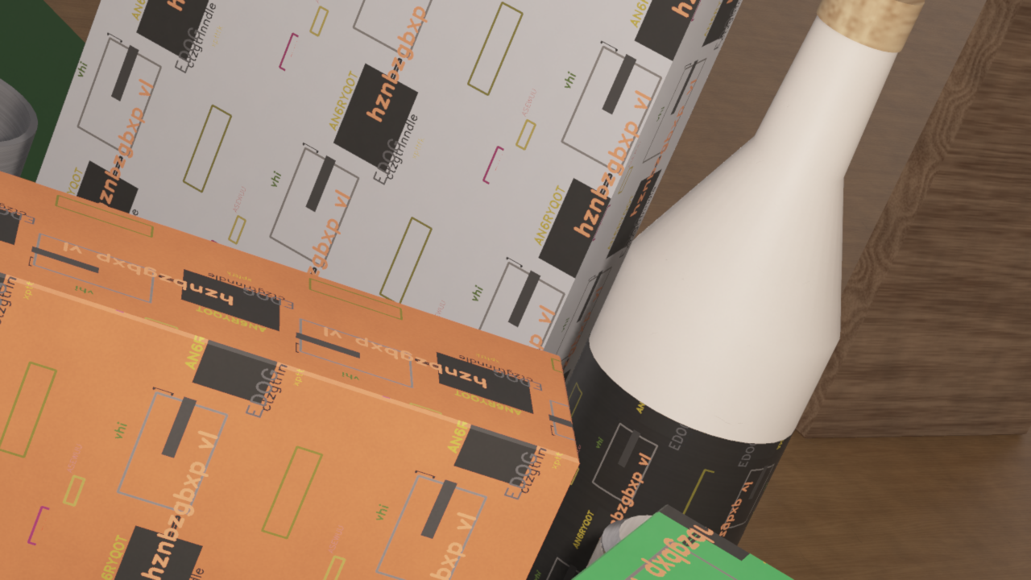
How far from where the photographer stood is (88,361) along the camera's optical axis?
0.694 metres

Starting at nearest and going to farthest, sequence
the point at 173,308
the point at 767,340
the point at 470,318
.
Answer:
the point at 173,308
the point at 767,340
the point at 470,318

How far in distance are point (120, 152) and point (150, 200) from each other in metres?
0.020

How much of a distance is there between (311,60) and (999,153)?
2.411 meters

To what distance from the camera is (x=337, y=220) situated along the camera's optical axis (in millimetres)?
985

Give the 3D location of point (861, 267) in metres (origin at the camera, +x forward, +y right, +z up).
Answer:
(3.331, 0.407, 0.027)

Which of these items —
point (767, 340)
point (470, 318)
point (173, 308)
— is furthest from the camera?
point (470, 318)

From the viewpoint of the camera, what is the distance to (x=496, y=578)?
72.9 cm

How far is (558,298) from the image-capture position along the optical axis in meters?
0.959

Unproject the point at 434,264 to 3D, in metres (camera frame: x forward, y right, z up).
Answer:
(0.974, -0.028, 0.009)

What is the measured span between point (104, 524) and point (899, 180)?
2642 mm

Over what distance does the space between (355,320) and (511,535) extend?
7.0 centimetres

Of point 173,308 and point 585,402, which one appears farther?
point 585,402

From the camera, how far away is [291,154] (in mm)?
986

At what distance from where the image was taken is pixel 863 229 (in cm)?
415.1

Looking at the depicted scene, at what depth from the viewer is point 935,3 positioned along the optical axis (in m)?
5.502

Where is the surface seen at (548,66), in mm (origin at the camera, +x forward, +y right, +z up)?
(941, 11, 74)

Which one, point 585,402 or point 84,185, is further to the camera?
point 84,185

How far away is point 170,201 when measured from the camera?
100.9cm

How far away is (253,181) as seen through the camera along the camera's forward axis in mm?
994

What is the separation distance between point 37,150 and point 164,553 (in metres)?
0.598

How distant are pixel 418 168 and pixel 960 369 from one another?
8.548 ft

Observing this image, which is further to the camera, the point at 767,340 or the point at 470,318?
the point at 470,318
